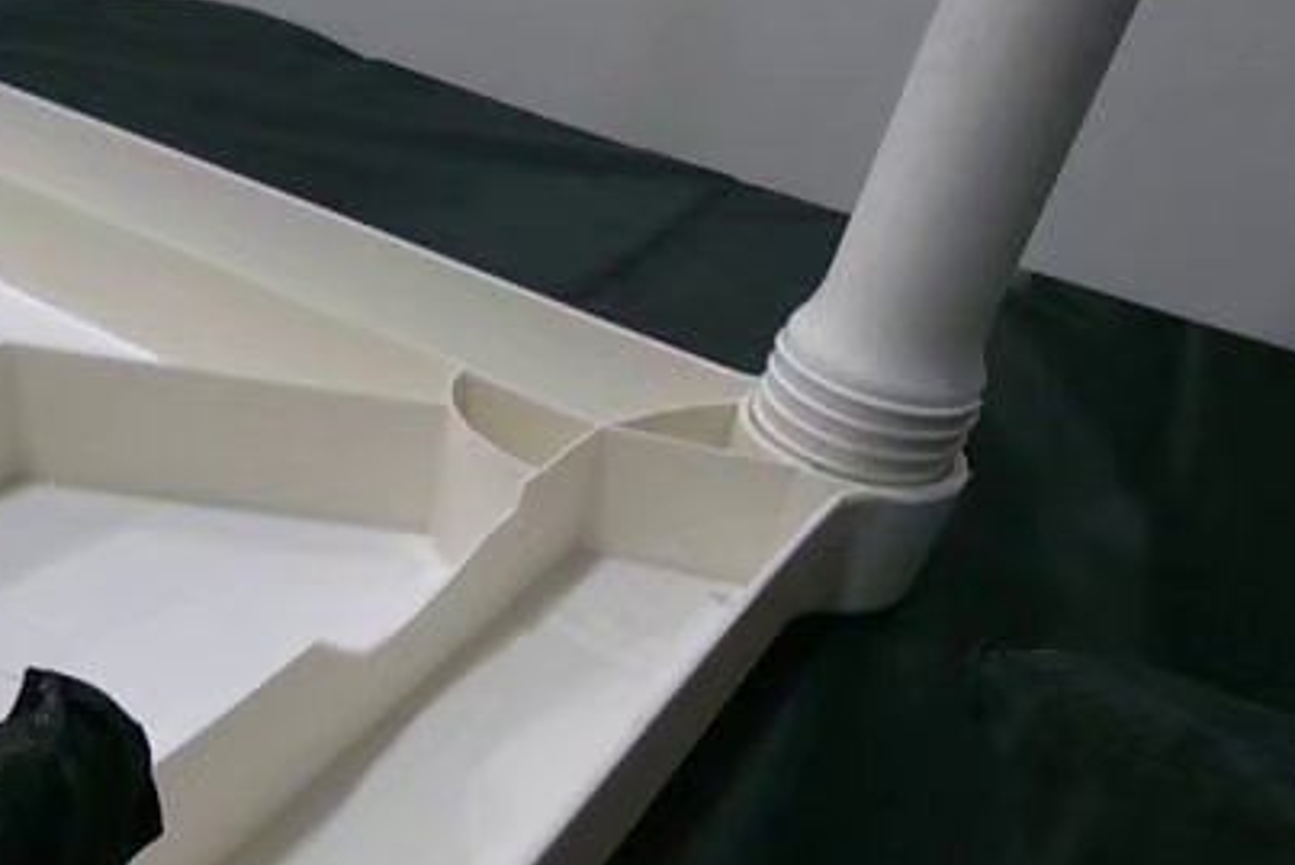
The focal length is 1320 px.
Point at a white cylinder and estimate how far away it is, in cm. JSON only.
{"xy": [875, 377], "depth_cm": 29.5}
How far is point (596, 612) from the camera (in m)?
0.278
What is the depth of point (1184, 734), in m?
0.081
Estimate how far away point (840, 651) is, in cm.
27.7
